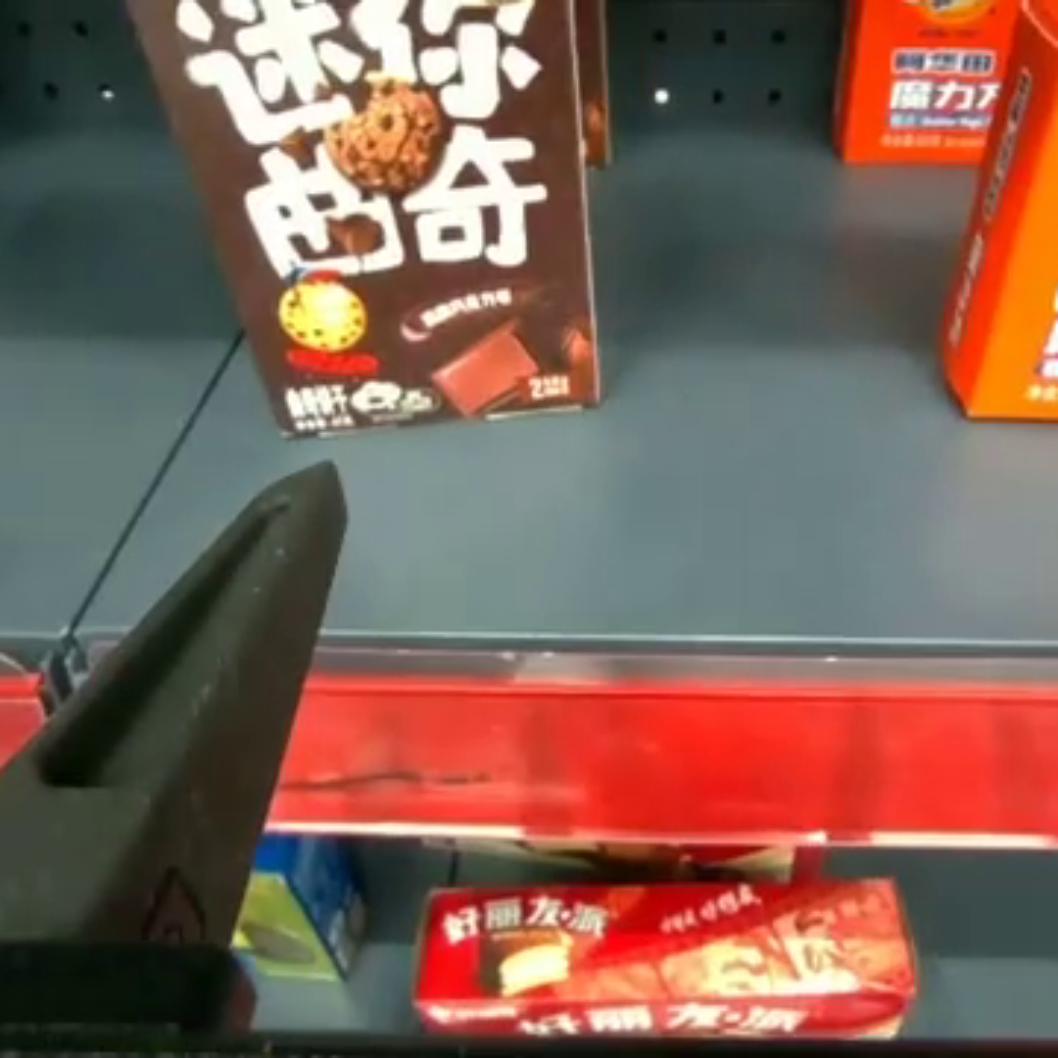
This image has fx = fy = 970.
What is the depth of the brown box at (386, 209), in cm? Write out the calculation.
Actual size ≈ 8.8 cm
Edges: (206, 218), (587, 199)
Apparent size = sqrt((587 - 206)^2 + (218 - 199)^2) = 381 px
Depth = focal length * actual size / apparent size = 970 * 8.8 / 381 = 22.4 cm
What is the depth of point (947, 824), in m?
0.22
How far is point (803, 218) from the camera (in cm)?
36.7
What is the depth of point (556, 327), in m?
0.26
